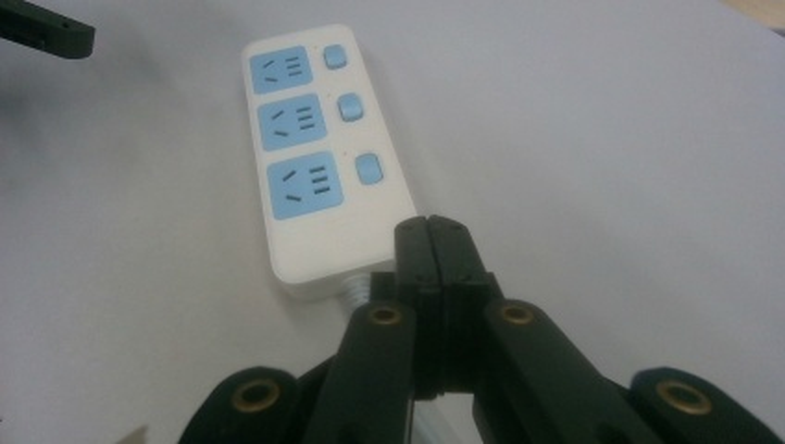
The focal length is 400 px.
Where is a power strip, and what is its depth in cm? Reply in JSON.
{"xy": [336, 198], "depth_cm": 19.5}
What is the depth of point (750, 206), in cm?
21.9
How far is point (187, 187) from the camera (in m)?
0.235
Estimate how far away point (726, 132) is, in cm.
24.2
